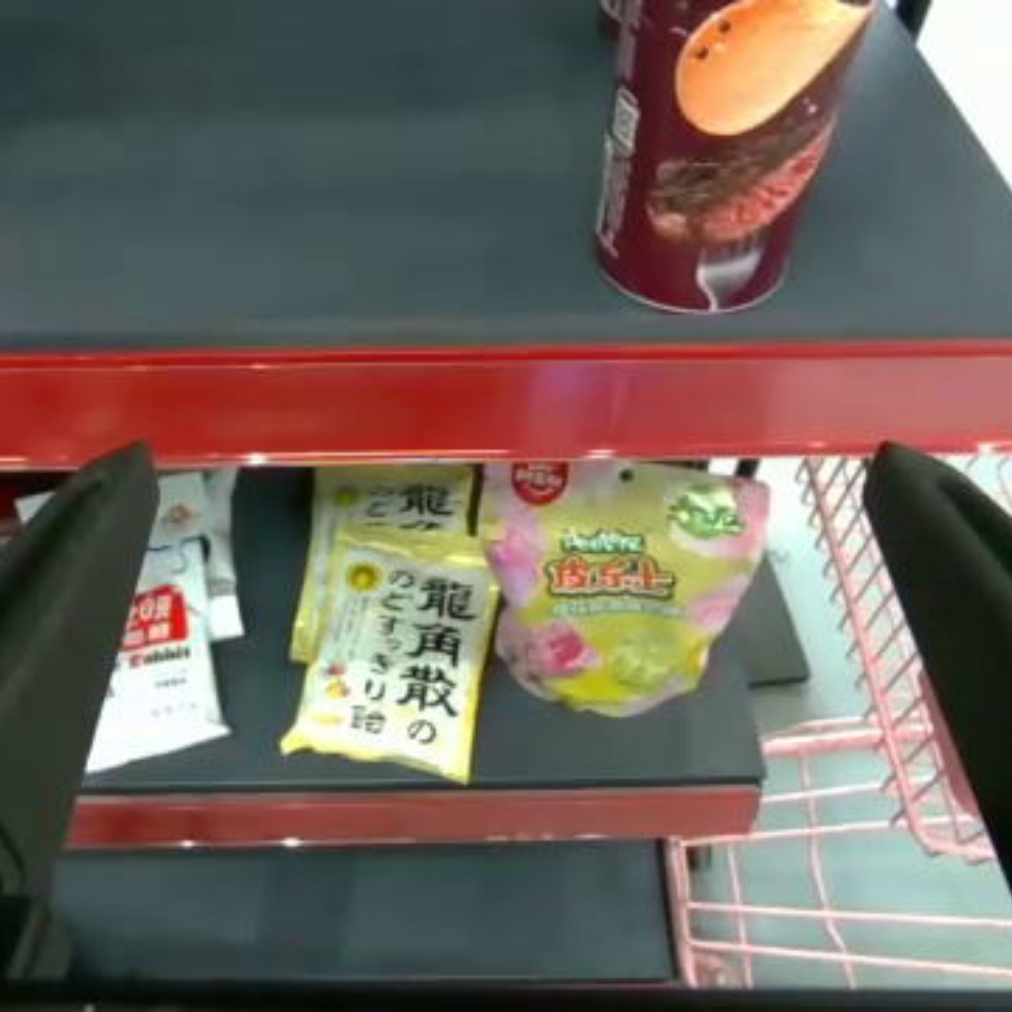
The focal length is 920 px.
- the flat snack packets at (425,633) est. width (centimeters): 11.7
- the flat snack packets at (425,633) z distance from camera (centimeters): 68.0
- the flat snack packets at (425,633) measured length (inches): 7.2
